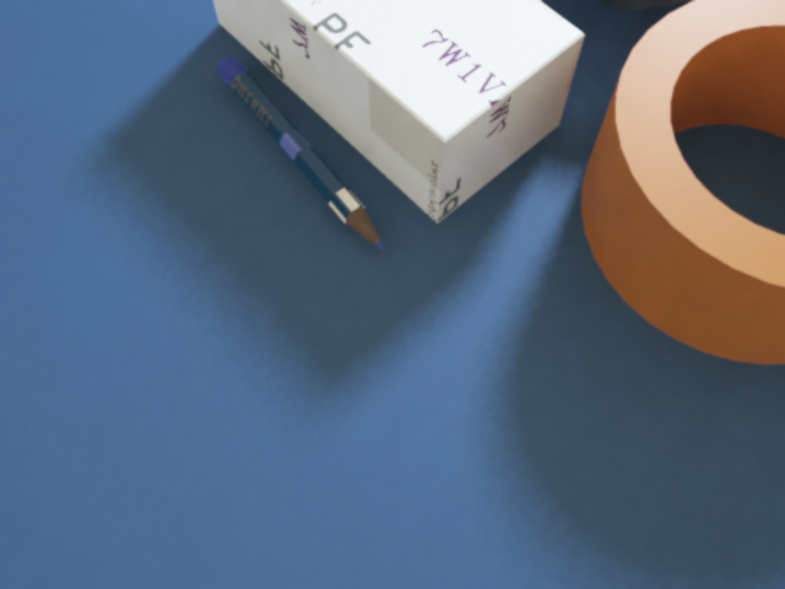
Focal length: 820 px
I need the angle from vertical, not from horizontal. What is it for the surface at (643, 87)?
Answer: ~90°
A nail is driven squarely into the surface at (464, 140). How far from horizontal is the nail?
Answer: ~0°
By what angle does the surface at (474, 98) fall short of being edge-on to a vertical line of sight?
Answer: ~90°
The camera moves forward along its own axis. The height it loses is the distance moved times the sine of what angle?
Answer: ~64°
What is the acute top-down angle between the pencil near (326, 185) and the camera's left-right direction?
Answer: ~53°
